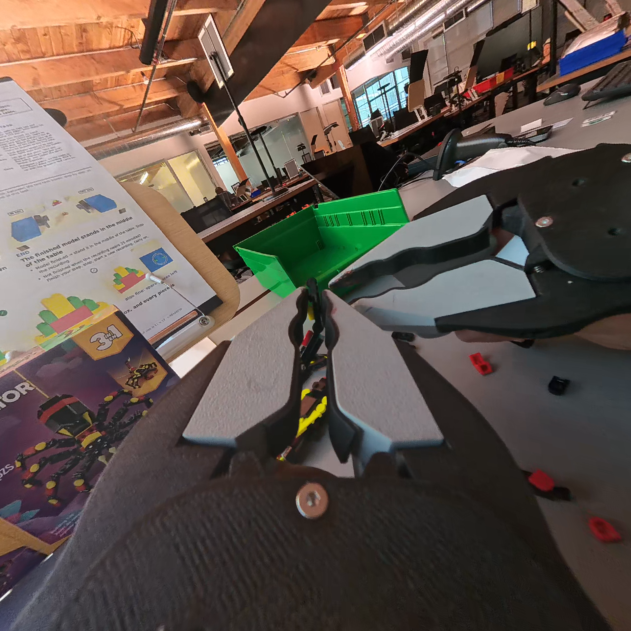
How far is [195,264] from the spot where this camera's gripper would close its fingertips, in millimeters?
278

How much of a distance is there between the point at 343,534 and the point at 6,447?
0.914 ft

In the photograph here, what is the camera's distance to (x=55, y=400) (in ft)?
0.680

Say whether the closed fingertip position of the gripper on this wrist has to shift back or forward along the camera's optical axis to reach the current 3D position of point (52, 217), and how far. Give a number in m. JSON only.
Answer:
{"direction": "forward", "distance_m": 0.159}

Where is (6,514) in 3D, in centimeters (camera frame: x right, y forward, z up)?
(-23.0, 19.7, -14.8)

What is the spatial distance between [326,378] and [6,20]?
501.0cm

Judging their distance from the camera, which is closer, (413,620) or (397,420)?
(413,620)

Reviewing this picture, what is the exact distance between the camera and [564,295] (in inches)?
4.22

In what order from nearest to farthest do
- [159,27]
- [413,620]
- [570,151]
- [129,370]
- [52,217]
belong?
[413,620] → [129,370] → [52,217] → [570,151] → [159,27]

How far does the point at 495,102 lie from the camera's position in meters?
4.374

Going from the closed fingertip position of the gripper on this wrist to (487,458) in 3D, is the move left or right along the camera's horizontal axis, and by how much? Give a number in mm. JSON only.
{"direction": "right", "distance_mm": 40}

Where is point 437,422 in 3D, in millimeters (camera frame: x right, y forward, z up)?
(31, 68, -27)

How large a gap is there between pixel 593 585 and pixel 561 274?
125 millimetres

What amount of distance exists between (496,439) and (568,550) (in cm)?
11.0

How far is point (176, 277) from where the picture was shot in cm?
34.9

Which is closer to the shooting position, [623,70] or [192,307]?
[192,307]

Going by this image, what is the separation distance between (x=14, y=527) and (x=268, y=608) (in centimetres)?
29.9

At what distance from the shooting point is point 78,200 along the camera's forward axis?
1.077ft

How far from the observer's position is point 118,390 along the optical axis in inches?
9.26

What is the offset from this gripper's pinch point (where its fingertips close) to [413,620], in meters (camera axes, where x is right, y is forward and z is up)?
(0.014, -0.115, -0.058)

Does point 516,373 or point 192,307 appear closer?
point 516,373

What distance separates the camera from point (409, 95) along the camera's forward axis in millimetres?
2774

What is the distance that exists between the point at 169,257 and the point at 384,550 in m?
0.390

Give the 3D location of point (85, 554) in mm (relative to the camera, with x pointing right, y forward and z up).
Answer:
(-40, 46, -42)

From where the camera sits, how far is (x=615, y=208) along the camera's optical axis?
0.355 ft

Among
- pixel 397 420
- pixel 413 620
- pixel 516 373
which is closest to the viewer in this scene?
pixel 413 620

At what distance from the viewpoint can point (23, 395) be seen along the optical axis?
0.195 m
